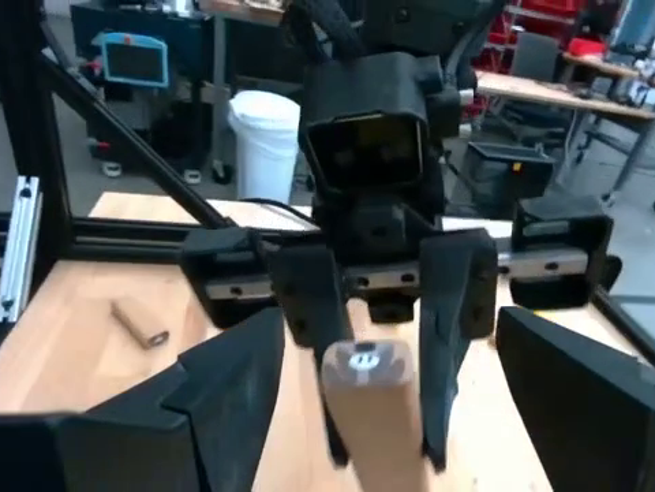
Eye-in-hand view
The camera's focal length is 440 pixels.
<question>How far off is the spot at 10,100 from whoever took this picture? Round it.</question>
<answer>44 centimeters</answer>
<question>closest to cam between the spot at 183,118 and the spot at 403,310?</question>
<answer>The spot at 403,310</answer>
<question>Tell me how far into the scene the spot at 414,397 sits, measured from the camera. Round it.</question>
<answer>12 centimeters</answer>
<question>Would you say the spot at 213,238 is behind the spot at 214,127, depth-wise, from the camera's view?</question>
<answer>No</answer>
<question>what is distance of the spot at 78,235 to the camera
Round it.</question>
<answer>56 centimeters</answer>
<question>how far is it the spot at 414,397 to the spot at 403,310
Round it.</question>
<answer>9 centimeters</answer>
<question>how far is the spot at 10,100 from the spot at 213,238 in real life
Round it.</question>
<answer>36 centimeters</answer>
